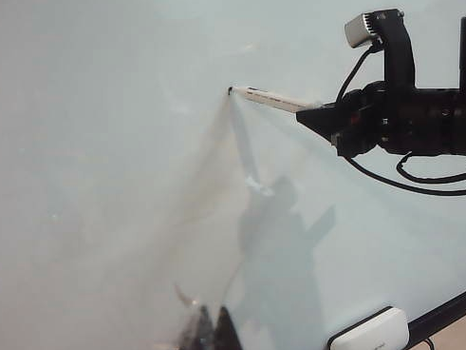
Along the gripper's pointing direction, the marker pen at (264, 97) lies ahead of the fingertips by 0.40 metres.
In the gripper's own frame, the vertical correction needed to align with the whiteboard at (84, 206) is 0.21 metres down.
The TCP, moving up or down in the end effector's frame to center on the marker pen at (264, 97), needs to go 0.11 metres down.
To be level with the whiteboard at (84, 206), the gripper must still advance 0.32 metres.
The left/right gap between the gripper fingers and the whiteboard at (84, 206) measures 0.18 metres to the left.
